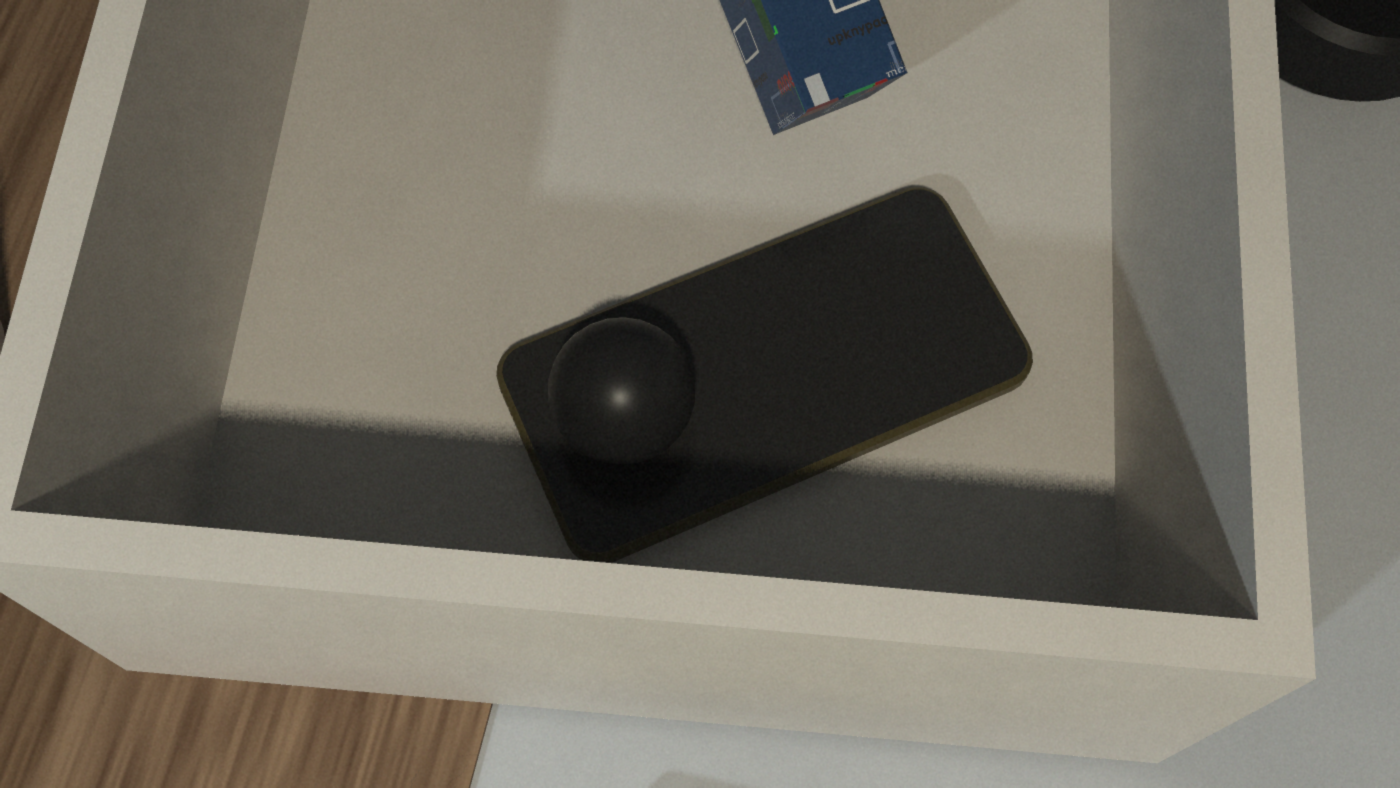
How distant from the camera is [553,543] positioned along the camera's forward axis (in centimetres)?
46.4

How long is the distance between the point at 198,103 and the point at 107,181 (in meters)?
0.07

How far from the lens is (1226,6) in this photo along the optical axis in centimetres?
40.0

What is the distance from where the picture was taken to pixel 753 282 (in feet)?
1.60

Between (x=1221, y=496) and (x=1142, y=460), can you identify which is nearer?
(x=1221, y=496)

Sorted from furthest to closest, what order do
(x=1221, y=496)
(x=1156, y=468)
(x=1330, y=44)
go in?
(x=1330, y=44) → (x=1156, y=468) → (x=1221, y=496)

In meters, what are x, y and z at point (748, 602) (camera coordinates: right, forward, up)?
(0.011, 0.338, -0.046)

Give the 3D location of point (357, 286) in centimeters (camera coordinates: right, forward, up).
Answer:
(-11.0, 49.5, 3.4)

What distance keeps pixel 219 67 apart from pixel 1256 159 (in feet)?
0.95

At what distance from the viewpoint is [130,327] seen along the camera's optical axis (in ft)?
1.32

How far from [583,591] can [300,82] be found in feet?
0.86

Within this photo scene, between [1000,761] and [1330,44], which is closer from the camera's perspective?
[1000,761]

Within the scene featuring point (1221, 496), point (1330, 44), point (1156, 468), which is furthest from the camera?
point (1330, 44)

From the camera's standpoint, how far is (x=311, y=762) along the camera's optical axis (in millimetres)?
442

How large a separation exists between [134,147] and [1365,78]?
38.7 cm

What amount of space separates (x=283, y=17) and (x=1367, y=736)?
1.325ft

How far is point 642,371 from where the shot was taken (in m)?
0.43

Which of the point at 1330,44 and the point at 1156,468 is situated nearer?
the point at 1156,468

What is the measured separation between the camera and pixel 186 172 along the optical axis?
433mm

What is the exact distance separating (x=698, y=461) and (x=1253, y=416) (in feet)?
0.56

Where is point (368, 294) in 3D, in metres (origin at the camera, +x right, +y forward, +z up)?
(-0.106, 0.494, 0.032)

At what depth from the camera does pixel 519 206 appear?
0.51m

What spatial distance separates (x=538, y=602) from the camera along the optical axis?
0.34m
